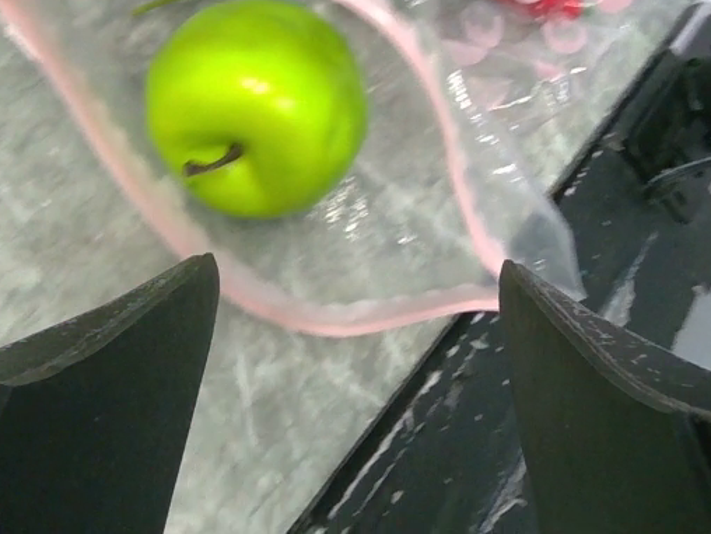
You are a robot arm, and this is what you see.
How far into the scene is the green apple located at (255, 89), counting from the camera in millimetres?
Maybe 190 mm.
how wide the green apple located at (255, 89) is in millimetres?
Something like 74 mm.
